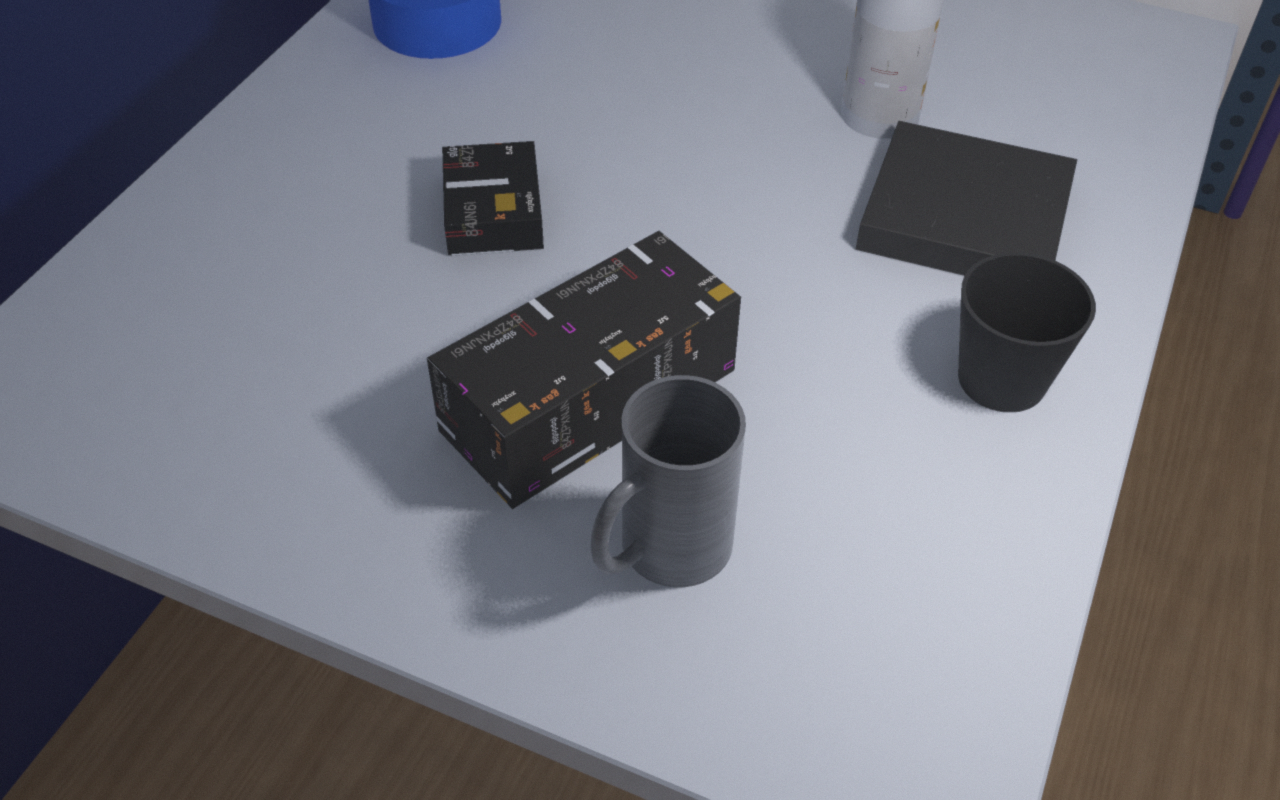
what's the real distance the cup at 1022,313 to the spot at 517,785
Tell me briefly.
844 mm
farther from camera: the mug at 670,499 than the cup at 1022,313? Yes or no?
no
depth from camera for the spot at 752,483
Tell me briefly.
Estimated at 837 mm.
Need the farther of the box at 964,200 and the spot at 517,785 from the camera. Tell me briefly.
I think the spot at 517,785.
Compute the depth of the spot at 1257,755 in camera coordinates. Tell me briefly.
Maybe 1494 mm.
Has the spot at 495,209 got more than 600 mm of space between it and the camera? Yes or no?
yes
